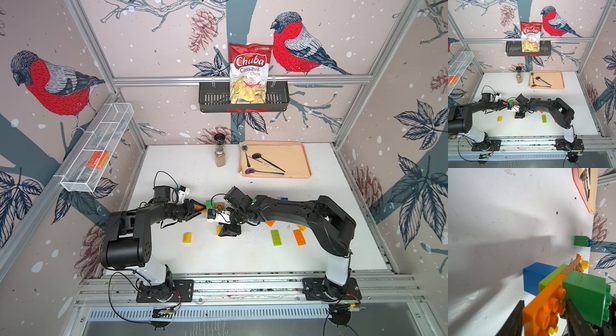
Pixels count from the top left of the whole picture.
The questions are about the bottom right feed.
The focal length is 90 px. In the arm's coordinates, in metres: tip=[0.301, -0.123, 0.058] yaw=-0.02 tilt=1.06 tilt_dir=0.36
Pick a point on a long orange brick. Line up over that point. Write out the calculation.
Long orange brick: at (541, 314)
Spot straight below the gripper: (544, 303)
Offset right in the picture ≈ -0.025 m
Offset up in the picture ≈ 0.013 m, after correcting for the viewing angle (in raw pixels, the point is below the landing spot)
Picture right, in the arm's axes = (cos(yaw), sin(yaw)) = (cos(-0.02), sin(-0.02)) = (1.000, -0.020)
Picture up, in the arm's axes = (-sin(yaw), cos(yaw)) = (0.020, 1.000)
Move = offset right × picture right + offset up × picture up = -0.025 × (1.000, -0.020) + 0.013 × (0.020, 1.000) = (-0.025, 0.013) m
Goal = tip + move = (0.301, -0.123) + (-0.025, 0.013) = (0.276, -0.110) m
Distance to move = √((-0.025)² + 0.013²) = 0.028 m
Already lined up (within 0.02 m)? 0.028 ≥ 0.02, so no
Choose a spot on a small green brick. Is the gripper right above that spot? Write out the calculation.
Small green brick: at (586, 295)
Spot straight below the gripper: (544, 303)
Offset right in the picture ≈ 0.014 m
Offset up in the picture ≈ 0.013 m
Picture right, in the arm's axes = (cos(yaw), sin(yaw)) = (cos(-0.02), sin(-0.02)) = (1.000, -0.020)
Picture up, in the arm's axes = (-sin(yaw), cos(yaw)) = (0.020, 1.000)
Move = offset right × picture right + offset up × picture up = 0.014 × (1.000, -0.020) + 0.013 × (0.020, 1.000) = (0.014, 0.013) m
Goal = tip + move = (0.301, -0.123) + (0.014, 0.013) = (0.315, -0.110) m
Distance to move = √(0.014² + 0.013²) = 0.019 m
Lined up (within 0.02 m)? 0.019 < 0.02, so yes
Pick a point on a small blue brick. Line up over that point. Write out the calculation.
Small blue brick: at (535, 277)
Spot straight below the gripper: (544, 303)
Offset right in the picture ≈ 0.020 m, after correcting for the viewing angle (in raw pixels, the point is left of the landing spot)
Offset up in the picture ≈ 0.014 m
Picture right, in the arm's axes = (cos(yaw), sin(yaw)) = (cos(-0.02), sin(-0.02)) = (1.000, -0.020)
Picture up, in the arm's axes = (-sin(yaw), cos(yaw)) = (0.020, 1.000)
Move = offset right × picture right + offset up × picture up = 0.020 × (1.000, -0.020) + 0.014 × (0.020, 1.000) = (0.020, 0.014) m
Goal = tip + move = (0.301, -0.123) + (0.020, 0.014) = (0.321, -0.109) m
Distance to move = √(0.020² + 0.014²) = 0.024 m
Already lined up (within 0.02 m)? 0.024 ≥ 0.02, so no
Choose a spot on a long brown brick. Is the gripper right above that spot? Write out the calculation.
Long brown brick: at (569, 268)
Spot straight below the gripper: (544, 303)
Offset right in the picture ≈ 0.051 m
Offset up in the picture ≈ 0.022 m
Picture right, in the arm's axes = (cos(yaw), sin(yaw)) = (cos(-0.02), sin(-0.02)) = (1.000, -0.020)
Picture up, in the arm's axes = (-sin(yaw), cos(yaw)) = (0.020, 1.000)
Move = offset right × picture right + offset up × picture up = 0.051 × (1.000, -0.020) + 0.022 × (0.020, 1.000) = (0.051, 0.021) m
Goal = tip + move = (0.301, -0.123) + (0.051, 0.021) = (0.352, -0.102) m
Distance to move = √(0.051² + 0.021²) = 0.055 m
Lined up (within 0.02 m)? 0.055 ≥ 0.02, so no
